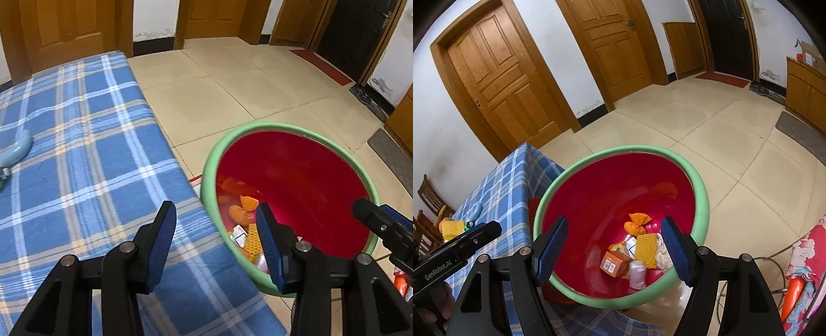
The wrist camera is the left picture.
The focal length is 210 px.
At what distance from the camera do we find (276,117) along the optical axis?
117.8cm

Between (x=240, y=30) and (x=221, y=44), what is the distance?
41.9 centimetres

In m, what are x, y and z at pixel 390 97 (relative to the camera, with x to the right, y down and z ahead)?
(1.983, -0.719, 1.526)

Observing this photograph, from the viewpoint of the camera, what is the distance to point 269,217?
0.099m

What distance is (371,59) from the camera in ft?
5.138

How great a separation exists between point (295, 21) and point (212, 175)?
2.533 meters

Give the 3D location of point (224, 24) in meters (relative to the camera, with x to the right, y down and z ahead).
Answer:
(0.162, -1.427, 1.759)

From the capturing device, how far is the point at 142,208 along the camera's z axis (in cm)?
17.5

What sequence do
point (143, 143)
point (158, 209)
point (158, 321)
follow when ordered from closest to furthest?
point (158, 321), point (158, 209), point (143, 143)

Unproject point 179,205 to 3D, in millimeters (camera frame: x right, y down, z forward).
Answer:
(-24, 33, 183)

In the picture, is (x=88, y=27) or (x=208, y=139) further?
(x=88, y=27)

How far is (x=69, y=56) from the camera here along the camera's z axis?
122.0 cm

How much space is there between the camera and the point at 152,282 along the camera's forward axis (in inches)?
2.79

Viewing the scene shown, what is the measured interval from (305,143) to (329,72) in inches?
88.05

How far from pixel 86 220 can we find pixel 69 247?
0.031 m

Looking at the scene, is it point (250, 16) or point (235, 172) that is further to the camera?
point (250, 16)

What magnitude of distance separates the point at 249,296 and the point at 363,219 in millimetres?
111

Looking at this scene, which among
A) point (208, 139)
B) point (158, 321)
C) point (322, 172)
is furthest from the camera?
point (208, 139)

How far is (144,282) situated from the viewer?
0.213ft

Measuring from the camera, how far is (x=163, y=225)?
0.327ft

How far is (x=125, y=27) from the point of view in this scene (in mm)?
1158

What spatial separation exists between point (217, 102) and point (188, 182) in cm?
105.6

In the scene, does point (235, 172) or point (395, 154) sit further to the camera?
point (395, 154)
